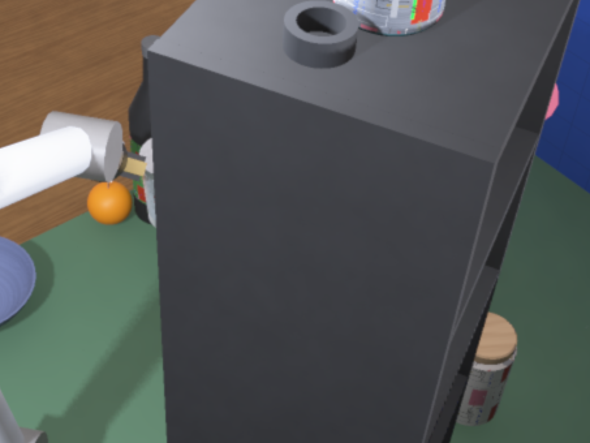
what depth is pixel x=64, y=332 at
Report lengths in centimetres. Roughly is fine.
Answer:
138 centimetres from the camera.
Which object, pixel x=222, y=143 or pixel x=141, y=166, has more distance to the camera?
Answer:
Pixel x=141, y=166, by depth.
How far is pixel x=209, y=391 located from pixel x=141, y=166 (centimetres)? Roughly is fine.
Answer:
Best guess: 42 centimetres.
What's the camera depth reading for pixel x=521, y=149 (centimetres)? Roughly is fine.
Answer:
87 centimetres from the camera.
